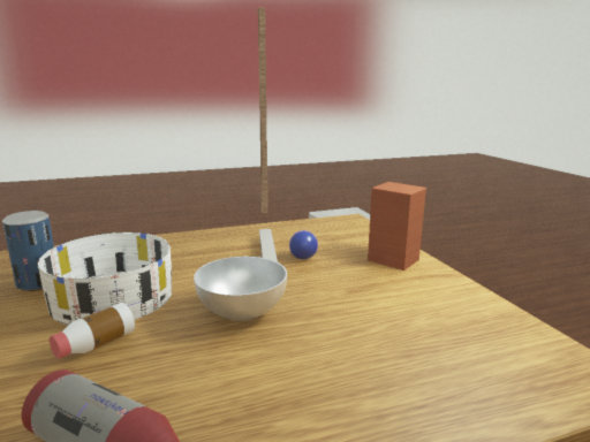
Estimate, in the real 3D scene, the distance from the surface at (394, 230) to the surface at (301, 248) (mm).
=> 175
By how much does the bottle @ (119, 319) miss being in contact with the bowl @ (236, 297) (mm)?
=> 90
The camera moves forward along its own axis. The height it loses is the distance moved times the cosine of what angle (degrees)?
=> 72
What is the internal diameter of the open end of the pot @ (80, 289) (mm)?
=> 188
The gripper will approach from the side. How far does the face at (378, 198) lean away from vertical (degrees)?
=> 0
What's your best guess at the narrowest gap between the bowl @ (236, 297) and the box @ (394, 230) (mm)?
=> 230
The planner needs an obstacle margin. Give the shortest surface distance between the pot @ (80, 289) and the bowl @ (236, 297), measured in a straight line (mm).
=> 56
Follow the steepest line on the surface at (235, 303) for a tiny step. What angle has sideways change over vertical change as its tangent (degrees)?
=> 9
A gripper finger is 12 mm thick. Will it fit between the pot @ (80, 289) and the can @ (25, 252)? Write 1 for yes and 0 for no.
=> 1
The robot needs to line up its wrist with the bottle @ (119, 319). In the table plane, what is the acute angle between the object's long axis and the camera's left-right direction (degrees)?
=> 50
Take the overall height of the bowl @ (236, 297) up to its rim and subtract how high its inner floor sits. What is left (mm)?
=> 59
